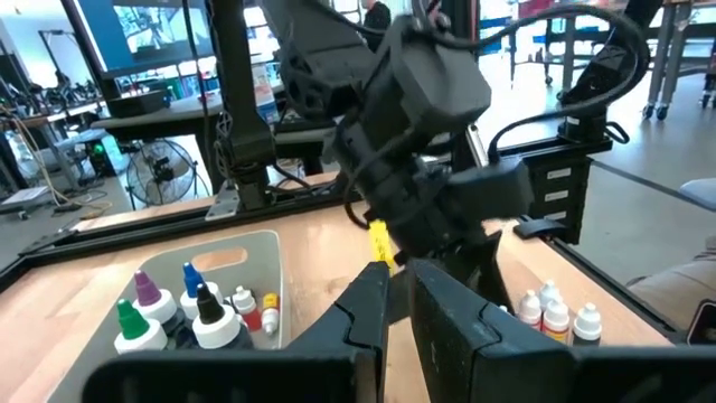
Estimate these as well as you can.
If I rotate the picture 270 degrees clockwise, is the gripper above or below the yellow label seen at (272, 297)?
above

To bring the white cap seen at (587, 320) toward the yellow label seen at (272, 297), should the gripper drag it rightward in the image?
no

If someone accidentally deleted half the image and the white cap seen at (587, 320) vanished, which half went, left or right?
right

